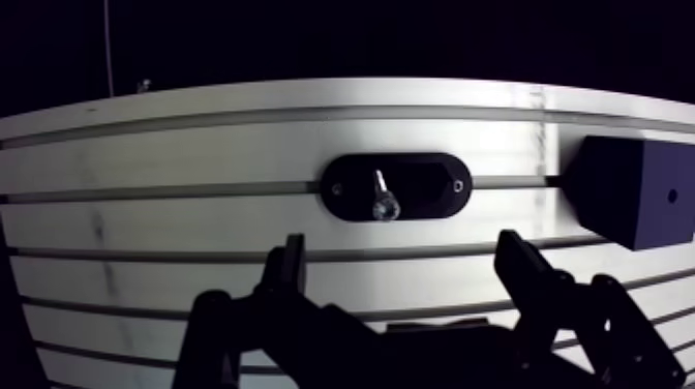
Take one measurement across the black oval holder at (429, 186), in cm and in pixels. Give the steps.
Real span ≈ 10.6 cm
Edges: (318, 189), (472, 184)
Span in the image = √((472 - 318)² + (189 - 184)²) = 154 px
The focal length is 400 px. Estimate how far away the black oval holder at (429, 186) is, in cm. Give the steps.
Distance = focal length · real span / span in the image = 400 · 10.6 / 154 = 27.5 cm
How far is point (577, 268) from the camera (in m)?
0.285
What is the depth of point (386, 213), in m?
0.224
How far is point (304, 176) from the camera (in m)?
0.270
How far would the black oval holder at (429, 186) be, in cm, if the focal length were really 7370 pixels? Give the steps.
Distance = focal length · real span / span in the image = 7370 · 10.6 / 154 = 507.3 cm
